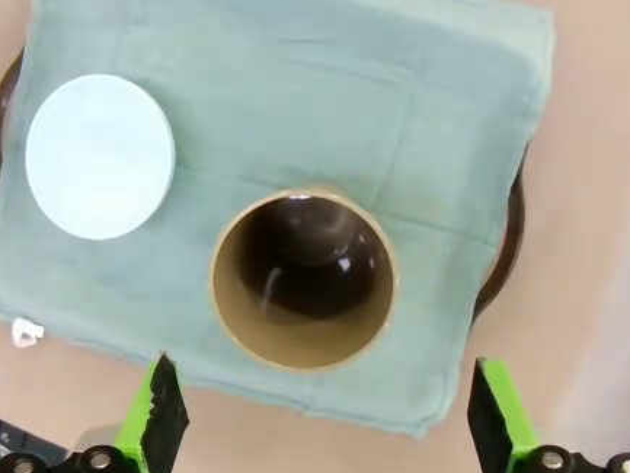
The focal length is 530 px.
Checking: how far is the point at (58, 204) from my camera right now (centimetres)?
~34.2 cm
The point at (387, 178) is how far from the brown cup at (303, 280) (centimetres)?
~9.5 cm
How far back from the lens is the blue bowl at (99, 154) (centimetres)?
~33.8 cm
